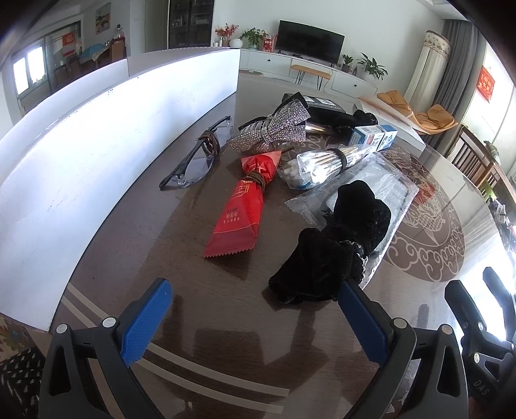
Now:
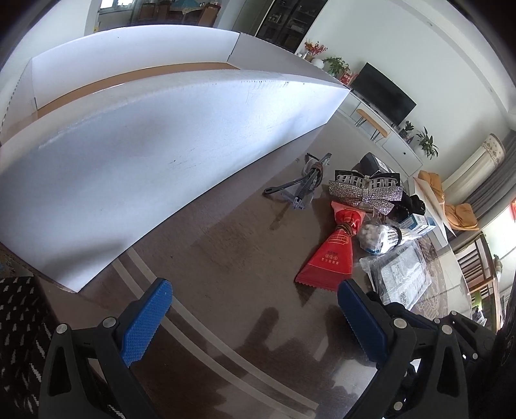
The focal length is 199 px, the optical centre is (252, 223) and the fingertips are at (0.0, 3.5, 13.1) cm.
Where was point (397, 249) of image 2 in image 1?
[348, 172]
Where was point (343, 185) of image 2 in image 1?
[241, 136]
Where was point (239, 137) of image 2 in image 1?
[101, 157]
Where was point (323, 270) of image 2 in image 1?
[226, 233]
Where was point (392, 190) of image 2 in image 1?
[293, 113]
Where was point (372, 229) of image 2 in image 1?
[294, 164]
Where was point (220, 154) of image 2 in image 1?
[92, 179]
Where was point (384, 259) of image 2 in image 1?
[330, 188]
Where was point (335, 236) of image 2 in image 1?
[235, 190]
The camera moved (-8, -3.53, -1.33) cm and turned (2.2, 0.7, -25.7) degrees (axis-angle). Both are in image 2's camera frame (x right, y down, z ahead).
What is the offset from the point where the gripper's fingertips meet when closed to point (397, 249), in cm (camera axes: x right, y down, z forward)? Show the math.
In image 1: (348, 172)
Lens distortion: too large to triangulate
Depth ≈ 22.3 cm
Right of the camera ≈ 20.3 cm
Down from the camera ≈ 3.7 cm
Offset = (right, down, depth) − fingertips = (20.3, 3.7, 22.3) − (0.0, 3.5, 13.1) = (20.3, 0.2, 9.2) cm
Would the fingertips close on that exact spot? no
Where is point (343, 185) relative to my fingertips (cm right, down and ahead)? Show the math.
In image 1: (241, 136)
Lens distortion: too large to triangulate
Depth ≈ 20.7 cm
Right of the camera ≈ 10.4 cm
Down from the camera ≈ -4.4 cm
Offset = (right, down, depth) − fingertips = (10.4, -4.4, 20.7) − (0.0, 3.5, 13.1) = (10.4, -7.9, 7.6) cm
Would the fingertips close on that exact spot? no
